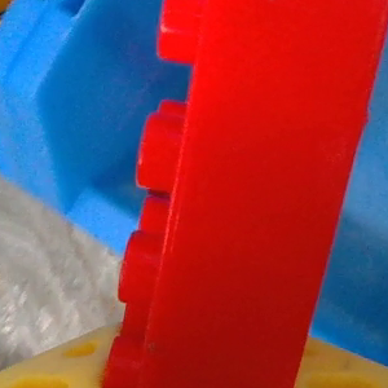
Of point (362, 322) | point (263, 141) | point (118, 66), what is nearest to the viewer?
point (263, 141)

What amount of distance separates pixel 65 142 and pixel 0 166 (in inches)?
2.04

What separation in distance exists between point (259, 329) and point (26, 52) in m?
0.109

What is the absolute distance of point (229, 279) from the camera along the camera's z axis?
0.210 feet

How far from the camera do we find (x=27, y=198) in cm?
25.9

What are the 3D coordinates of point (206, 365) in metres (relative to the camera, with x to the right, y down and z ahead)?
(0.002, 0.022, 0.066)

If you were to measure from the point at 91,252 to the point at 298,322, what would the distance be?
197 millimetres

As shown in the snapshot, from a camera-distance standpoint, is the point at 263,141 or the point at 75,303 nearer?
the point at 263,141

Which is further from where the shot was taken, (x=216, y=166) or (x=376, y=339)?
(x=376, y=339)

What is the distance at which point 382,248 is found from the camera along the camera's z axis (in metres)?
0.218

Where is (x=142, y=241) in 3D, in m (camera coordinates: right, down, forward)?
(-0.007, 0.007, 0.073)

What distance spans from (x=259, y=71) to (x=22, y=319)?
0.231 metres

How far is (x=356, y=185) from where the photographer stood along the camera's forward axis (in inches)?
8.78

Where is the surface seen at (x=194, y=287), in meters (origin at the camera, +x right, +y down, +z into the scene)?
(0.000, 0.012, 0.065)

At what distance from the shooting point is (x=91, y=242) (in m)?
0.250

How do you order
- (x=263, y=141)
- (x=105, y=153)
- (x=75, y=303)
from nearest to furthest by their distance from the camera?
1. (x=263, y=141)
2. (x=105, y=153)
3. (x=75, y=303)

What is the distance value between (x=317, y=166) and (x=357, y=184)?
173 mm

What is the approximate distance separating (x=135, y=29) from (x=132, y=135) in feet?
0.170

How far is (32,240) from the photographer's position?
257mm

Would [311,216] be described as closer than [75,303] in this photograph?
Yes

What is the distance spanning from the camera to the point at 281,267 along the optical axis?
0.063 meters

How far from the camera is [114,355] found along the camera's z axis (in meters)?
0.071

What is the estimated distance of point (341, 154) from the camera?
0.059m
